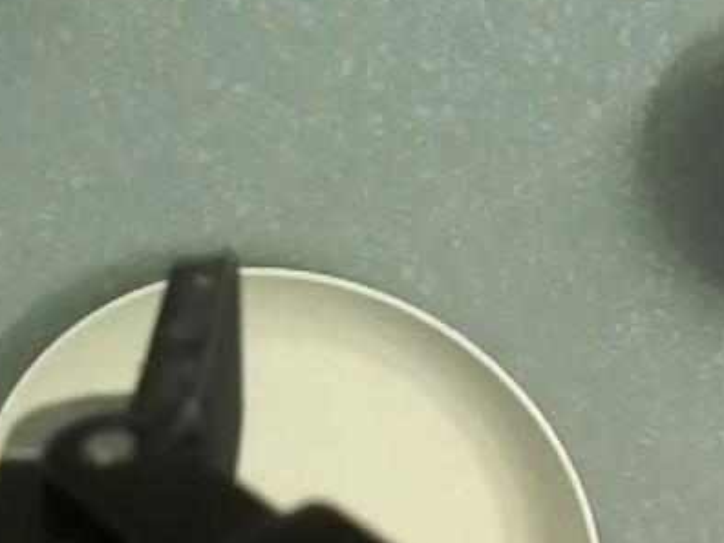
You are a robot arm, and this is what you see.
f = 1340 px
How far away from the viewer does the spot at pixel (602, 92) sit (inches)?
19.7 inches
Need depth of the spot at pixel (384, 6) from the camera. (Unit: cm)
50.4 centimeters
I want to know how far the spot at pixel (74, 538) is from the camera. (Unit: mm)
113 millimeters
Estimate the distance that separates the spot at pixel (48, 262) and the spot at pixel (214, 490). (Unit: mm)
460 millimeters
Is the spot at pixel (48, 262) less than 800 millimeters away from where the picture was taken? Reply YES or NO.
YES
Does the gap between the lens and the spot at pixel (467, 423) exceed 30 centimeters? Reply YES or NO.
YES
